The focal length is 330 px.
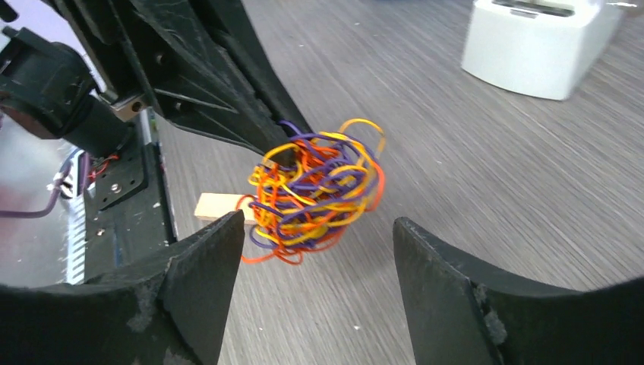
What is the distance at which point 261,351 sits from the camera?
0.822 feet

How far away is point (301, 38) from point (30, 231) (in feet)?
1.40

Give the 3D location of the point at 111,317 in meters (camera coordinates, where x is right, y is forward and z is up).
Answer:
(-0.037, 0.057, -0.023)

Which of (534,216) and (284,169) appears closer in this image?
(284,169)

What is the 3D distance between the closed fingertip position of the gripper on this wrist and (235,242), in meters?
0.04

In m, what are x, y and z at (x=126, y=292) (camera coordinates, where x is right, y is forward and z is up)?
(-0.037, 0.061, -0.020)

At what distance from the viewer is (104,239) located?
36.0 centimetres

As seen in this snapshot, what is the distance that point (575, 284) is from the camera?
20.5cm

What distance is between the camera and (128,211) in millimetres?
372

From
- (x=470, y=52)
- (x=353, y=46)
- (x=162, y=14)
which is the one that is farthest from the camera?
(x=353, y=46)

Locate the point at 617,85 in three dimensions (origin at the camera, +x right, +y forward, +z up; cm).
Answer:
(22.9, 25.4, 7.6)

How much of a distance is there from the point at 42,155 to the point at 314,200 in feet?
1.81

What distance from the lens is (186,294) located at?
0.09m

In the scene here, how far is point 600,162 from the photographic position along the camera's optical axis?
0.23 meters

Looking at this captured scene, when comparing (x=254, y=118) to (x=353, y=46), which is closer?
(x=254, y=118)

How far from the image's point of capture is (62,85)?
13.13 inches

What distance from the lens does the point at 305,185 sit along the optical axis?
16.0cm

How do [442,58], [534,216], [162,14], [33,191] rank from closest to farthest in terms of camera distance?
[162,14]
[534,216]
[442,58]
[33,191]

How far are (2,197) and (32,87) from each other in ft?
0.94

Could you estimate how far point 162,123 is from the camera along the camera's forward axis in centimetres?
43.4

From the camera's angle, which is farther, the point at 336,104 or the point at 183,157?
the point at 183,157

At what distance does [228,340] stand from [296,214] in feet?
0.54

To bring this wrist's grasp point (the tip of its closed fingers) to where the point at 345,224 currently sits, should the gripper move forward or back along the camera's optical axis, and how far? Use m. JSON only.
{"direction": "forward", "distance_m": 0.019}

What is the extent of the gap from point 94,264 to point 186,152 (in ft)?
0.50

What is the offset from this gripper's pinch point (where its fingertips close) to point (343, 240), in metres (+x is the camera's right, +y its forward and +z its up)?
(0.019, 0.121, -0.030)

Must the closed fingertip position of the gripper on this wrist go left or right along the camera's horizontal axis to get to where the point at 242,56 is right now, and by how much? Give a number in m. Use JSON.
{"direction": "left", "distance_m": 0.035}

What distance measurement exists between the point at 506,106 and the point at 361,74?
0.15 meters
